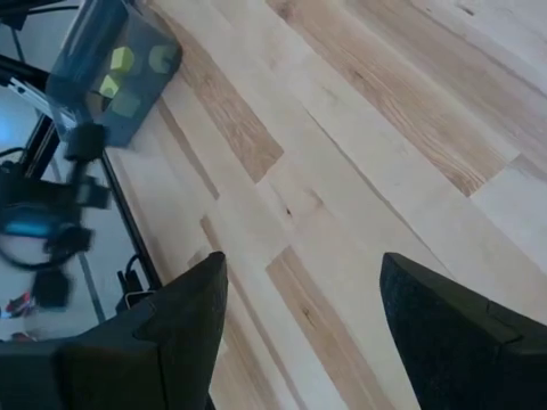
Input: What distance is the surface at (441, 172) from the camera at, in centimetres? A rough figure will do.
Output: Around 27 centimetres.
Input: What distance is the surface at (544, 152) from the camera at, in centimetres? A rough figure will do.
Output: Around 24 centimetres.
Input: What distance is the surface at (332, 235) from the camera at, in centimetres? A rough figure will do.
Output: Around 32 centimetres.
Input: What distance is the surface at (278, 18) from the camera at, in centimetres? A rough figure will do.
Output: Around 39 centimetres.
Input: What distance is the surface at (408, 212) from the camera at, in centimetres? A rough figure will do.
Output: Around 29 centimetres.
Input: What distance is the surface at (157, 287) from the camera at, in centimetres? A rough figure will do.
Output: Around 46 centimetres.
